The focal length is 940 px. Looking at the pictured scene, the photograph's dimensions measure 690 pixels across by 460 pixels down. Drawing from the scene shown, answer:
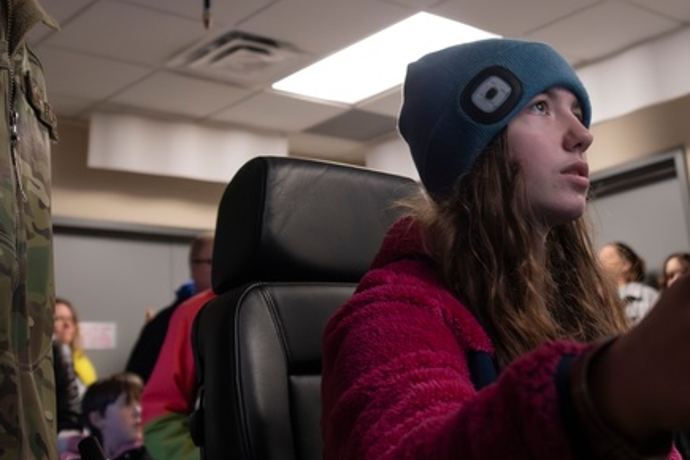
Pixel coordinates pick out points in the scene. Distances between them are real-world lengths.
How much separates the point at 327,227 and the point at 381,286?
0.45 meters

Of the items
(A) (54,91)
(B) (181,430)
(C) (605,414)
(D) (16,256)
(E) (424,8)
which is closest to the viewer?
(C) (605,414)

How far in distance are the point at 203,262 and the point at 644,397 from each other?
339 centimetres

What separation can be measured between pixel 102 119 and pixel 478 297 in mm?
4967

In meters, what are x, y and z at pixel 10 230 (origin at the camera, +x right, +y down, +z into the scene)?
(-0.34, 0.00, 1.00)

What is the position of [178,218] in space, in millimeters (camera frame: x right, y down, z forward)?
(-1113, -92, 6504)

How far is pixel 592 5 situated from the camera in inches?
174

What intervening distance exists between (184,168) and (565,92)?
16.0 ft

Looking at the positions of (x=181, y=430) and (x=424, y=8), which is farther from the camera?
(x=424, y=8)

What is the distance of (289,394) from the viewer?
1278 mm

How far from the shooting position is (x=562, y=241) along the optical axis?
1269 mm

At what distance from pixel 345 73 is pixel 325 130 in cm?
108

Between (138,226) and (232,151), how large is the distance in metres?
0.81

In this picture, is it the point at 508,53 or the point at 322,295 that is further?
the point at 322,295

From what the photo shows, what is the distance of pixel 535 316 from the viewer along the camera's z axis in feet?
3.48

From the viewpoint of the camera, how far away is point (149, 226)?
634cm

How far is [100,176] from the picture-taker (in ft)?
20.4

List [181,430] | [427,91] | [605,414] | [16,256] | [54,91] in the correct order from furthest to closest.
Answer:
[54,91], [181,430], [427,91], [16,256], [605,414]

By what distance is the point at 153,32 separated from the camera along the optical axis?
4.55 meters

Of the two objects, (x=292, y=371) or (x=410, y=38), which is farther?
(x=410, y=38)

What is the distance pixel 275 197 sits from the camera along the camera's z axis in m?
1.36

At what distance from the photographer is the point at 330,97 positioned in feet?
18.3

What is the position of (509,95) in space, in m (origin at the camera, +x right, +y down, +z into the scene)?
(0.20, -0.16, 1.13)
